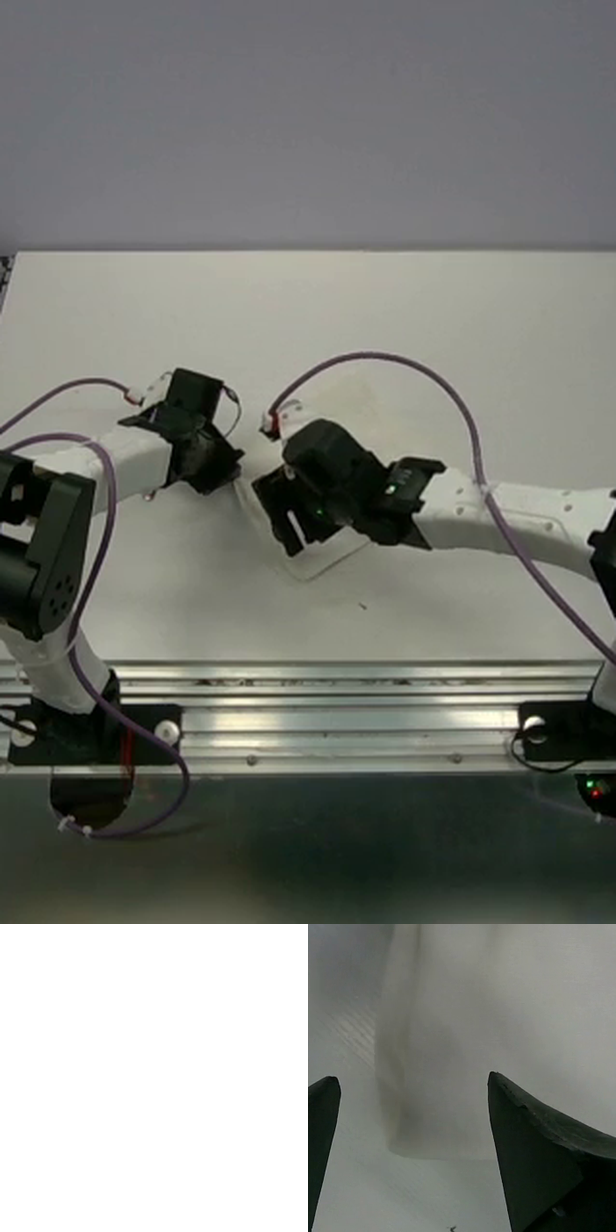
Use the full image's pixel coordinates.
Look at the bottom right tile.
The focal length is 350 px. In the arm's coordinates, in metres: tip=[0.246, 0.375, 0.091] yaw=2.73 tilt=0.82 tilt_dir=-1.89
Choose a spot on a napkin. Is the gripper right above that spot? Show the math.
Napkin: at (528, 983)
Where the gripper would land: (427, 1062)
Error right in the image ~ 0.059 m
Error up in the image ~ 0.047 m
Image right, in the arm's axes = (cos(yaw), sin(yaw)) = (cos(2.73), sin(2.73)) = (-0.916, 0.400)
Image up, in the arm's axes = (-sin(yaw), cos(yaw)) = (-0.400, -0.916)
Move = error right * image right + error up * image up = 0.059 * (-0.916, 0.400) + 0.047 * (-0.400, -0.916) = (-0.073, -0.019) m
Goal = tip + move = (0.246, 0.375) + (-0.073, -0.019) = (0.173, 0.356) m
Length of the move = sqrt((-0.073)**2 + (-0.019)**2) = 0.075 m
Lined up (within 0.02 m)? 0.075 >= 0.02, so no
